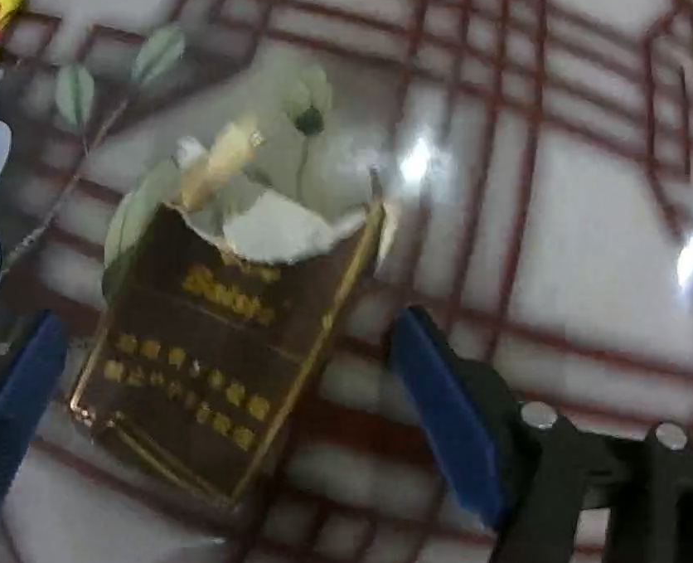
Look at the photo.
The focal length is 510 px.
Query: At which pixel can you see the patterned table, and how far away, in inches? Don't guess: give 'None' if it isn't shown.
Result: (606, 173), 5.7 inches
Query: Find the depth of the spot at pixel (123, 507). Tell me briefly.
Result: Along the camera's viewing axis, the spot at pixel (123, 507) is 4.7 inches out.
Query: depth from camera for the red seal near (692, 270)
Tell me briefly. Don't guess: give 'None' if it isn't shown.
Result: None
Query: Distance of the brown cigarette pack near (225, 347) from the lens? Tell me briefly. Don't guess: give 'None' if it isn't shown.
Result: The range from the camera to the brown cigarette pack near (225, 347) is 4.3 inches.
